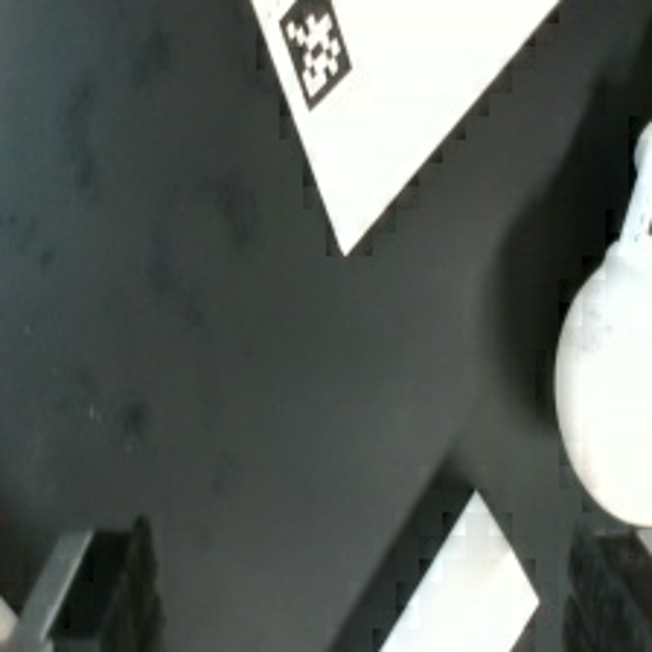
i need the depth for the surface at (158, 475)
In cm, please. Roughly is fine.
19
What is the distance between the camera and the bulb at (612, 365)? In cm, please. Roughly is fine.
17
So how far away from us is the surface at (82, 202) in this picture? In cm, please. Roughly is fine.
17
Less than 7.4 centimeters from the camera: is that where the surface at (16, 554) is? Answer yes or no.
No.
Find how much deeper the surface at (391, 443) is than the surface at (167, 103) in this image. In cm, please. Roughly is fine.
3
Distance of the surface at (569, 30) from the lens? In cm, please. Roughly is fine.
19
